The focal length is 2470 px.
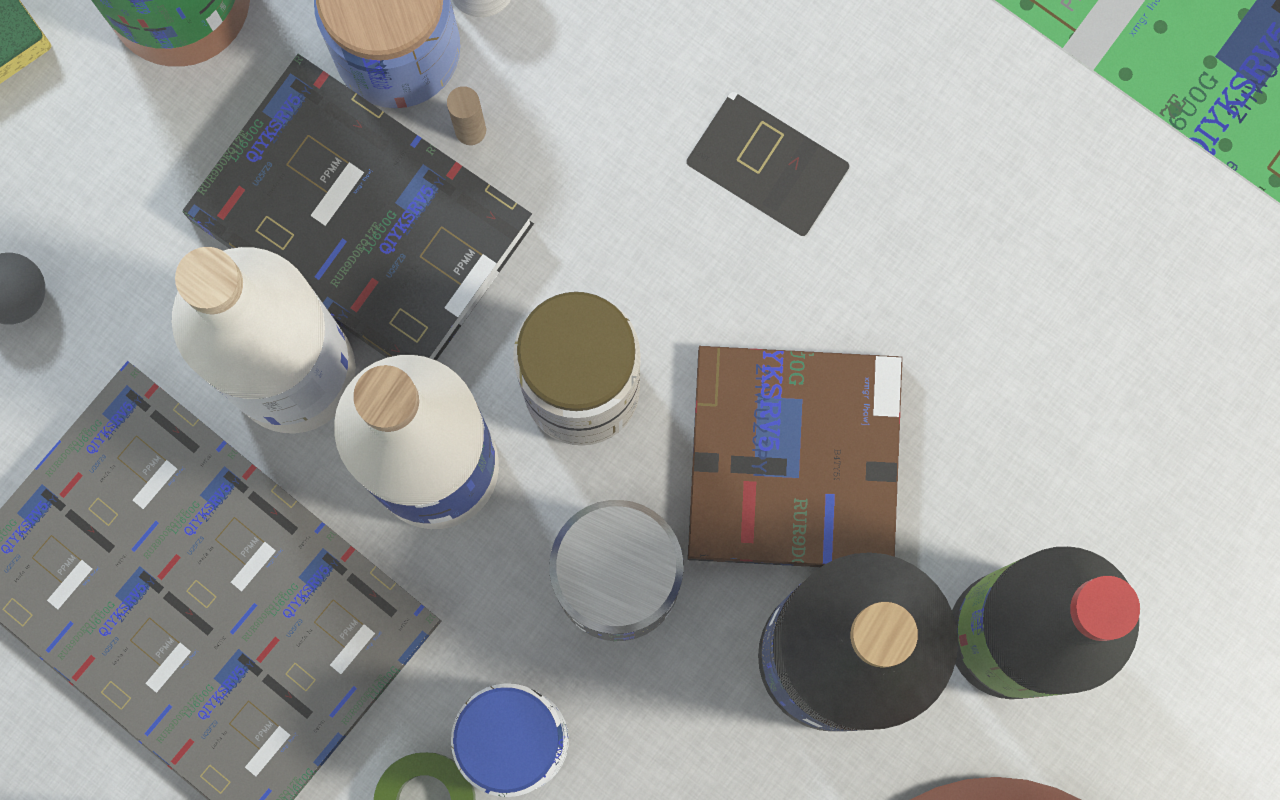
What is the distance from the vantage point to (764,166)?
1.499m

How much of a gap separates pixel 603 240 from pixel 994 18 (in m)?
0.276

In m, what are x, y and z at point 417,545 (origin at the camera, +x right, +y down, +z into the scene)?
(-0.132, 0.086, 1.468)

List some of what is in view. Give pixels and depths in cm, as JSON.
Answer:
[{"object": "card", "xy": [767, 164], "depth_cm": 149.9}, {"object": "can", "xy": [616, 569], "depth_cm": 135.6}]

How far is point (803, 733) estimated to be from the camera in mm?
1453

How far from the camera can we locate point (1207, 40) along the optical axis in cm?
242.6

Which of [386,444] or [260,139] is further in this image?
[260,139]

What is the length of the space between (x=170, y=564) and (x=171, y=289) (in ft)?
0.552

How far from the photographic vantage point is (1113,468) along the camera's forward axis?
1475 millimetres

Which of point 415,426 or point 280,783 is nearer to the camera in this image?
point 415,426

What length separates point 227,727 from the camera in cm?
143.5

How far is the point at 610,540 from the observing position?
4.456ft

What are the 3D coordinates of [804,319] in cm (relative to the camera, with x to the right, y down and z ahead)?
(9.9, -4.8, 148.7)

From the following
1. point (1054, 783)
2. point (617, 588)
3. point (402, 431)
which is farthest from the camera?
point (1054, 783)

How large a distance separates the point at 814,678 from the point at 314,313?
32.6cm

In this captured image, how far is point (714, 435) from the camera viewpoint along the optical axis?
145.7cm

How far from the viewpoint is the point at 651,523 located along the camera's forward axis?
4.460 feet

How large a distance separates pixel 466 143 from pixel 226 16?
161 mm
